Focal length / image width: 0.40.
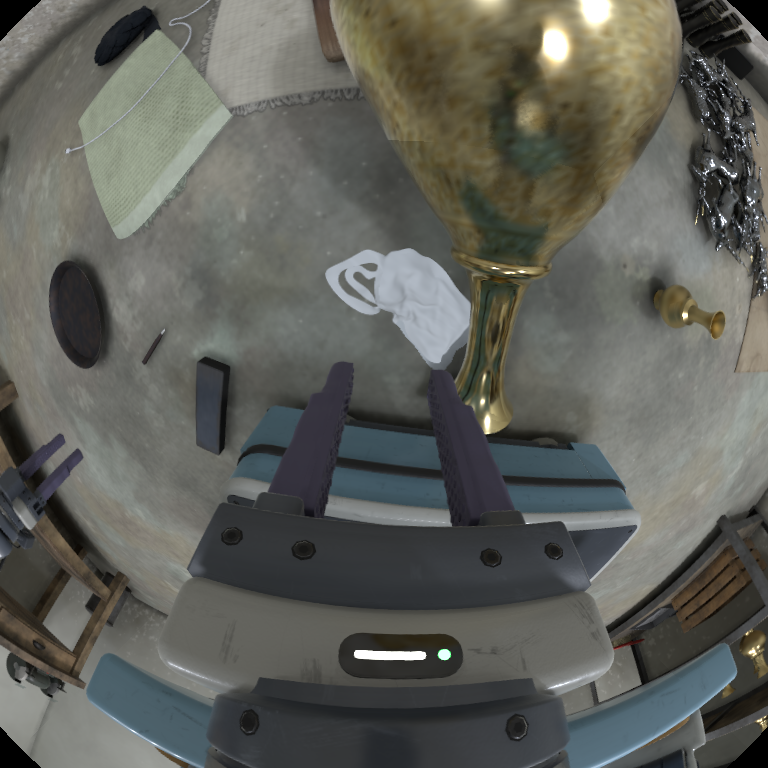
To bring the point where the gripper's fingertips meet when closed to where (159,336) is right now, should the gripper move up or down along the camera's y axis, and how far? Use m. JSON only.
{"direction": "up", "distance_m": 0.082}

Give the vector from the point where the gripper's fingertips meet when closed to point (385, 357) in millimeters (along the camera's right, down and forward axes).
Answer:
(-2, -36, 279)

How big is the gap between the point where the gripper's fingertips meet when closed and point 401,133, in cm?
18.2

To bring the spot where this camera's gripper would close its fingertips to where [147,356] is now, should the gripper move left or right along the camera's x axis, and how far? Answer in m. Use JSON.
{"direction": "left", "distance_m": 0.452}

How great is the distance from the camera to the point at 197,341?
17.96 inches

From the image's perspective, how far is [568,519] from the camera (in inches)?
11.15

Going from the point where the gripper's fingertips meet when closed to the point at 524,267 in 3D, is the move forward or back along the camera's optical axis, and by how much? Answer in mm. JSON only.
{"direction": "forward", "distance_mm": 69}

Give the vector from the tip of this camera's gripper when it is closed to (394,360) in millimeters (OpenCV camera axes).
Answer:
(11, -32, 280)

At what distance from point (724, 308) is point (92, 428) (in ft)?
5.102

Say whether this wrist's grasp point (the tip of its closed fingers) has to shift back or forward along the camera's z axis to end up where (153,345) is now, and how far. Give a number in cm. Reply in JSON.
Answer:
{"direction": "forward", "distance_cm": 28.8}

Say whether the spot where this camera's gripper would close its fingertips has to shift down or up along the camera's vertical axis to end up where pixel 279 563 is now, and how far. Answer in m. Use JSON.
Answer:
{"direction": "down", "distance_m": 0.036}

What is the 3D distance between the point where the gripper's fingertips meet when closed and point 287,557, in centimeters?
12.5

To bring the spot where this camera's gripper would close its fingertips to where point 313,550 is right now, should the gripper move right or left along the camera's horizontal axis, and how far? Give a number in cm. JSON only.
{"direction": "left", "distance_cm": 1.7}

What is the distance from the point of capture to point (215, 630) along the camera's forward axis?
1.30 inches

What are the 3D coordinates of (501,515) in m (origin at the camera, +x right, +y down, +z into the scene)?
(0.031, 0.035, 0.074)

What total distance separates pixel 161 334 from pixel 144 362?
85 millimetres

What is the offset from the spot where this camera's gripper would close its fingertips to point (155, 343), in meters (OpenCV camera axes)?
(-0.419, -0.071, 0.286)

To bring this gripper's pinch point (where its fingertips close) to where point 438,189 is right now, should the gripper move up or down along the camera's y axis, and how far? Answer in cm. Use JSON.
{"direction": "up", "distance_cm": 14.6}

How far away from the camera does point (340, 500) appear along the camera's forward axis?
0.290 metres
